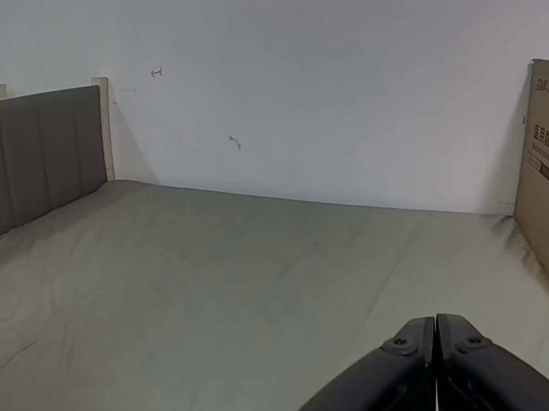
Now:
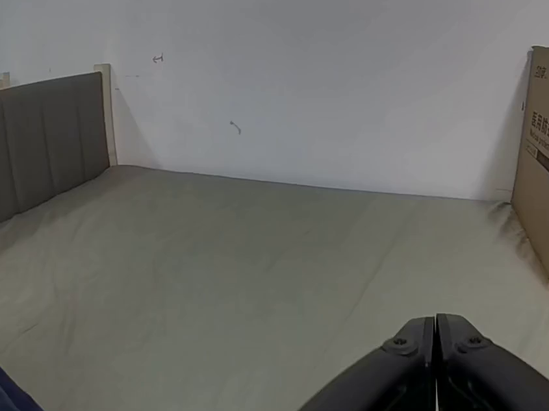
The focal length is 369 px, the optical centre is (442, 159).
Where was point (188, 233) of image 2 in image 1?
[189, 250]
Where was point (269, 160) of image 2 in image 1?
[269, 175]
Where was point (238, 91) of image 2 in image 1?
[238, 105]
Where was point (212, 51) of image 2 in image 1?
[212, 65]
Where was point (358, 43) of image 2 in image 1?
[359, 57]
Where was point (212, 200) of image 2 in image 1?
[212, 217]
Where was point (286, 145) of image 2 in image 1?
[287, 160]
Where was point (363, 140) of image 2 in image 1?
[364, 155]
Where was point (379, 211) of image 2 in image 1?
[382, 226]
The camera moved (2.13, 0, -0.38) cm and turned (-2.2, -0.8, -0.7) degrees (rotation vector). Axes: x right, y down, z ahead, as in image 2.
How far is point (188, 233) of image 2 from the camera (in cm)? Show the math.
In image 1: (189, 250)
Lens distortion: too large to triangulate
Estimated depth ≈ 71.7 cm
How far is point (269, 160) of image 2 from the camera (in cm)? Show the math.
In image 1: (269, 175)
Lens distortion: too large to triangulate
Estimated depth ≈ 111.6 cm
